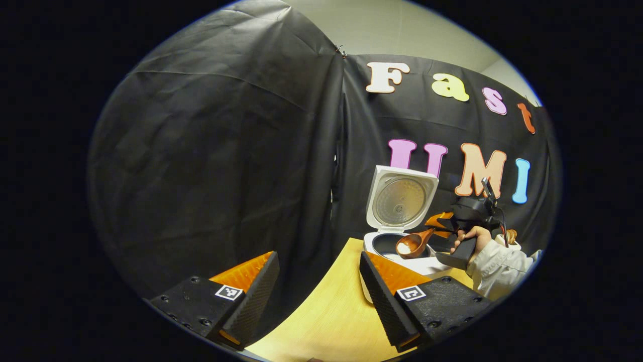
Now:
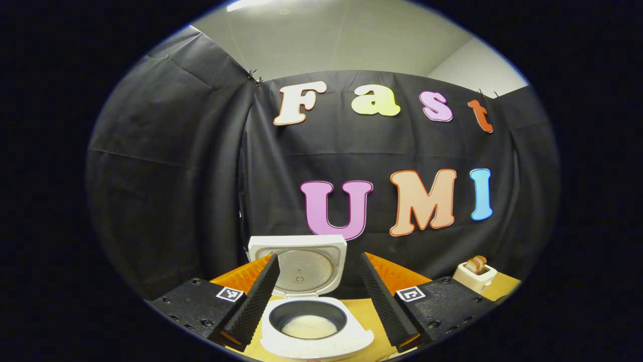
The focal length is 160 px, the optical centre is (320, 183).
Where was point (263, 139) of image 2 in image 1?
[357, 101]
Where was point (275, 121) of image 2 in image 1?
[367, 88]
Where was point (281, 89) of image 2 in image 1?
[368, 64]
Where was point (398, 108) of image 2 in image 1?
[467, 96]
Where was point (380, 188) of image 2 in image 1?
[452, 154]
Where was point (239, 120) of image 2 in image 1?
[337, 83]
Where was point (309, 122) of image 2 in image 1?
[398, 93]
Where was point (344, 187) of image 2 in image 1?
[425, 147]
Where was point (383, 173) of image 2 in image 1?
[455, 142]
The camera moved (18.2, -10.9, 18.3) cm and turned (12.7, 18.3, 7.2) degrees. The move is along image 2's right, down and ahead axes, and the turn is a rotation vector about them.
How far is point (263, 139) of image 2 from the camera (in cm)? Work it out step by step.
Same point in image 1: (357, 101)
Lens distortion: too large to triangulate
Estimated depth ≈ 77.1 cm
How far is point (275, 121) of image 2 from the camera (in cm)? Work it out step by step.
Same point in image 1: (367, 88)
Lens distortion: too large to triangulate
Estimated depth ≈ 79.6 cm
